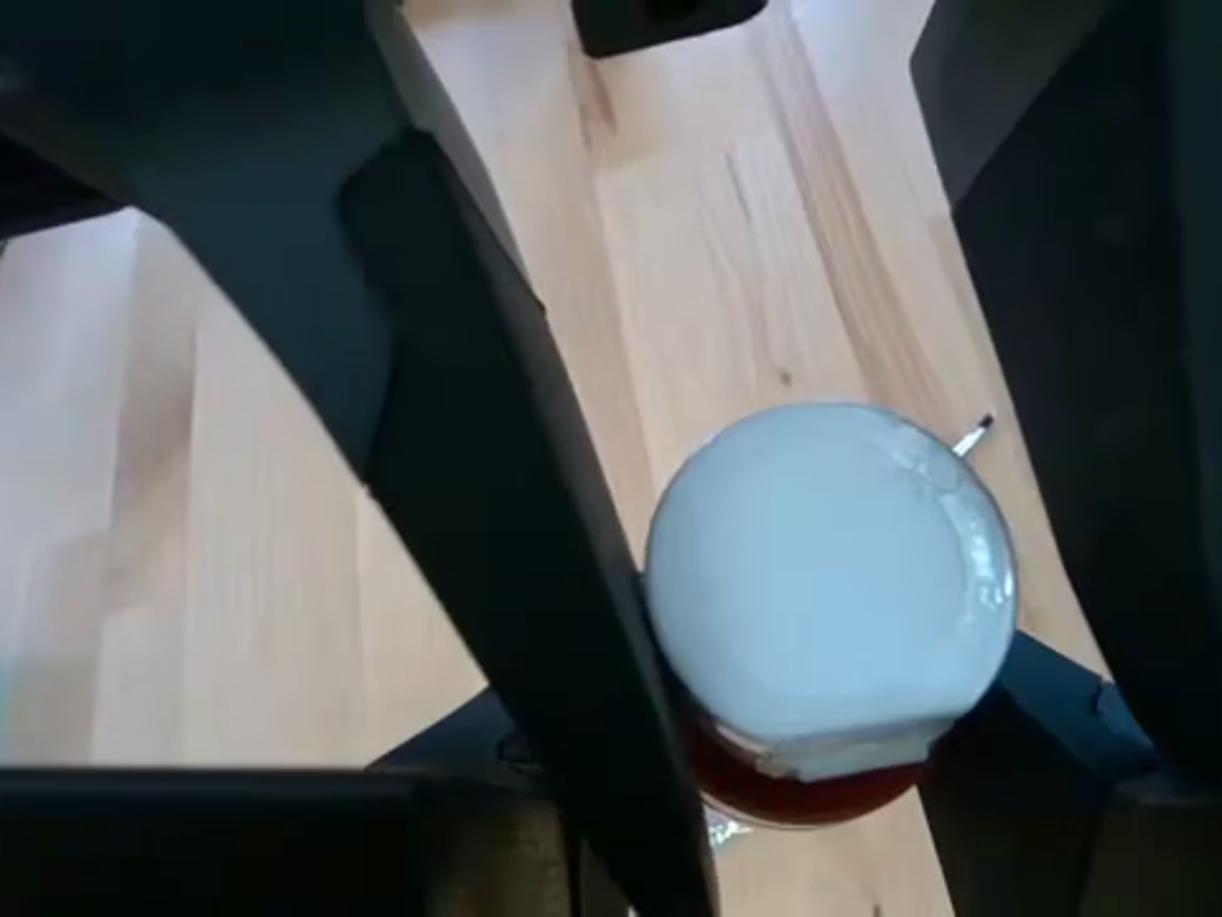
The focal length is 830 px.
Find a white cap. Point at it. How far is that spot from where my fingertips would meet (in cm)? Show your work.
Where the fingertips would meet: pixel (774, 611), depth ~ 11.0 cm
White cap: pixel (828, 556), depth ~ 6.0 cm
Ahead = object depth - fingertip depth = 6.0 - 11.0 = -5.0 cm
Right of the fingertips ~ -0.1 cm
Down from the fingertips ~ -1.3 cm
Total distance = sqrt(ahead**2 + right**2 + down**2) = sqrt((-5.0)**2 + (-0.1)**2 + (-1.3)**2) = 5.2 cm
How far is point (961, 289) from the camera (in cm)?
35.2
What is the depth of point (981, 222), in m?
0.073
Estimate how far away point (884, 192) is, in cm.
38.0
